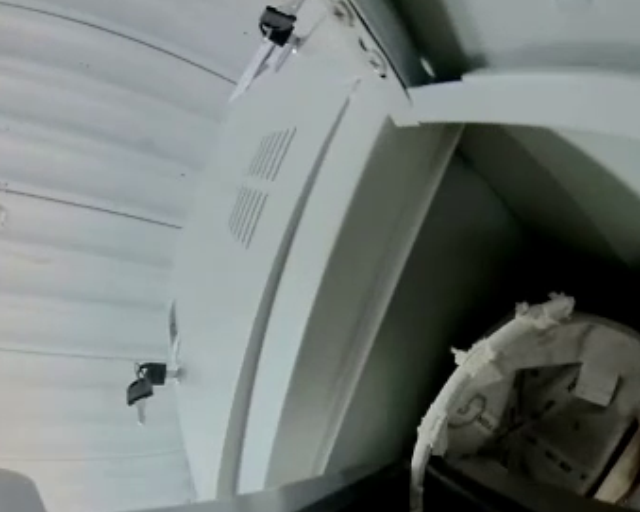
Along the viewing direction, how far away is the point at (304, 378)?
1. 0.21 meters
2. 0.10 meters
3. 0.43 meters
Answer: 2.
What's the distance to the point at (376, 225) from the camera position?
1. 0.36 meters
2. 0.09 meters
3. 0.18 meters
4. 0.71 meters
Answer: 2.
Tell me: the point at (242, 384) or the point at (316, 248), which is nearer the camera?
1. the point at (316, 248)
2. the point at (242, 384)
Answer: 1.
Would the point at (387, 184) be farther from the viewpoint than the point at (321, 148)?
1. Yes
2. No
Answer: 2.
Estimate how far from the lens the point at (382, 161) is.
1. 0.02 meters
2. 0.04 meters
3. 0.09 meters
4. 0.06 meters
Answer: 3.
